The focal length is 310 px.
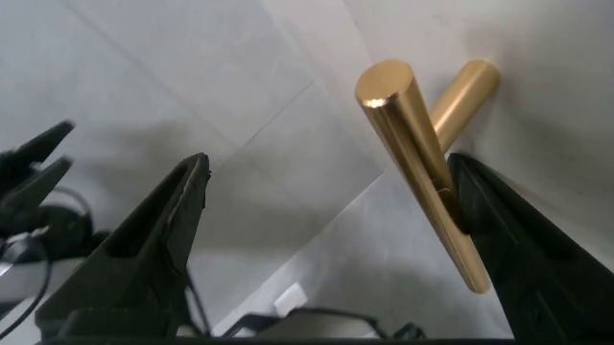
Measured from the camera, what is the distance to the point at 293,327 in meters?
0.581

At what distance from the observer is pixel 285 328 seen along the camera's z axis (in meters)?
0.587

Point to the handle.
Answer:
[422, 163]
